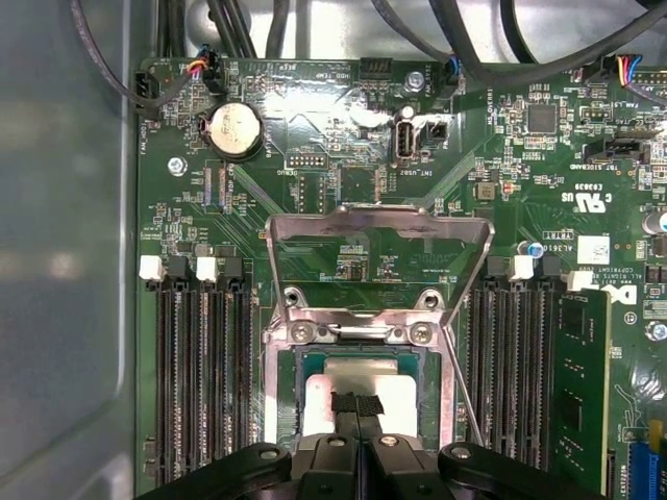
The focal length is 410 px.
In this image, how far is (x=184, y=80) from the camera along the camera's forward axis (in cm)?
14.7

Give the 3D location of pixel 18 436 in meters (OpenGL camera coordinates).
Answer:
(-0.083, -0.048, -0.108)

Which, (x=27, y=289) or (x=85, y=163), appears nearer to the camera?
(x=27, y=289)

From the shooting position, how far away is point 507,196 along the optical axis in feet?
0.548

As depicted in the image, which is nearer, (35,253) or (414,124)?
(35,253)

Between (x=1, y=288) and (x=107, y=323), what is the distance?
0.052 meters

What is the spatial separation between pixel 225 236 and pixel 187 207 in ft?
0.064

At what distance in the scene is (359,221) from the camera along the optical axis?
0.166 metres

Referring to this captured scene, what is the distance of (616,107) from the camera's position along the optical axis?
0.166 m

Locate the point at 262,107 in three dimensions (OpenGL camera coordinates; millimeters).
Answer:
(-29, 60, -166)

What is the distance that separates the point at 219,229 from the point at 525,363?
0.441 feet

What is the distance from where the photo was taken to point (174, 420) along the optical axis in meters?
0.166

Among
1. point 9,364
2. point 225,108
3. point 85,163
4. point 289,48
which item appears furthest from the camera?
point 289,48

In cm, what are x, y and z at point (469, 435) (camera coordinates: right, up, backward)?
(5.5, -7.4, -16.6)

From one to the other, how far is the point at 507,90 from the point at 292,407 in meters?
0.156

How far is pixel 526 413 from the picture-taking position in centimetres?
16.5

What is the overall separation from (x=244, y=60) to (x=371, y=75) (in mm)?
52

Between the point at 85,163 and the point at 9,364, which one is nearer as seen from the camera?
the point at 9,364

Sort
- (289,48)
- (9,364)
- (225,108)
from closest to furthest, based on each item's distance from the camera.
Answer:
(9,364) < (225,108) < (289,48)

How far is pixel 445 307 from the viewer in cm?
16.6

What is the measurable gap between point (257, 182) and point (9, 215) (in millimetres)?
84

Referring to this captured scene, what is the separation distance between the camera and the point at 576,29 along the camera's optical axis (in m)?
0.180

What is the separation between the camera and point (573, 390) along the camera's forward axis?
0.150 m
